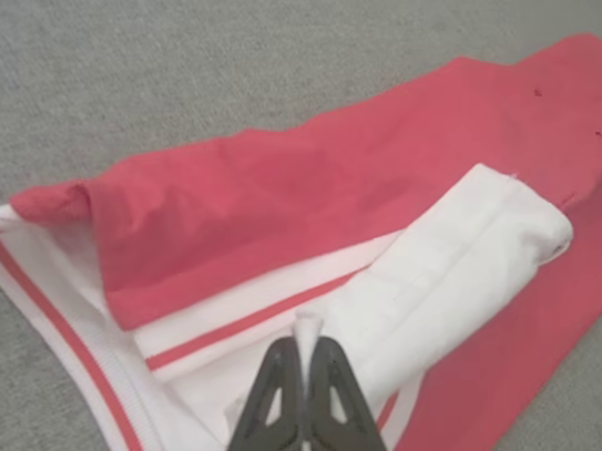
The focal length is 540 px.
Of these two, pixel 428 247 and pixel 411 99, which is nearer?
pixel 428 247

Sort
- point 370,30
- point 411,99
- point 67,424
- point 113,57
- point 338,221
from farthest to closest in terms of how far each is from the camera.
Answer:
1. point 370,30
2. point 411,99
3. point 113,57
4. point 338,221
5. point 67,424

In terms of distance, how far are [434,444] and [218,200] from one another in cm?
11.7

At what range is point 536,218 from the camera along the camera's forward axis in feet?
0.580

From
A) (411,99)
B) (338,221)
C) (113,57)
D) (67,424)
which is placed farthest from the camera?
(411,99)

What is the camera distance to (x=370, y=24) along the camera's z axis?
1.035ft

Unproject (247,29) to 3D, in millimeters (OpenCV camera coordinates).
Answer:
(-25, -89, 264)

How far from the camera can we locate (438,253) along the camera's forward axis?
15.1cm

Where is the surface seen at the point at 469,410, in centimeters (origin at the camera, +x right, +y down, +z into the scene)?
(6.7, 7.3, 20.5)

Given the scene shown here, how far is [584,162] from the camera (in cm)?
28.7

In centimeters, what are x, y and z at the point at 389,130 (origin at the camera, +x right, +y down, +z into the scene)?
(3.8, -4.0, 24.0)

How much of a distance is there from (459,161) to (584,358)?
0.126 metres

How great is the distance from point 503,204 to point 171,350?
113mm

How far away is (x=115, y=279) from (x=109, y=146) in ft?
0.219

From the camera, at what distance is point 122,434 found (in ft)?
0.470

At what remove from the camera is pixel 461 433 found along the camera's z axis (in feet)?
0.651

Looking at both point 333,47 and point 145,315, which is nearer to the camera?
point 145,315

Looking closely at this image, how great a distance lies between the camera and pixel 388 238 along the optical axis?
202mm

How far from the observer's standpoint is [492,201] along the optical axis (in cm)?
17.6

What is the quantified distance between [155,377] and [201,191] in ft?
0.180

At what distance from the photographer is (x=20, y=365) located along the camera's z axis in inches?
5.63

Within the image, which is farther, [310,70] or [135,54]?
[310,70]

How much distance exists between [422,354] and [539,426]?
14.1cm
